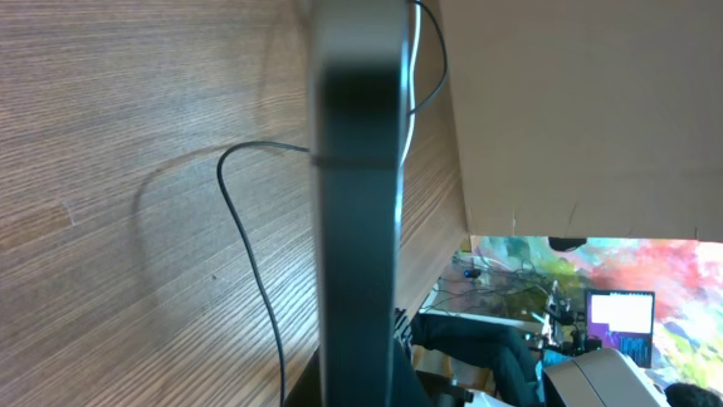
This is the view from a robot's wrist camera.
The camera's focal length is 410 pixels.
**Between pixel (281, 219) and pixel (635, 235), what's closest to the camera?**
It's pixel (281, 219).

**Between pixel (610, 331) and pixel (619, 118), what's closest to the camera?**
It's pixel (619, 118).

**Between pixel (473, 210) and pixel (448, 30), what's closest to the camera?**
It's pixel (448, 30).

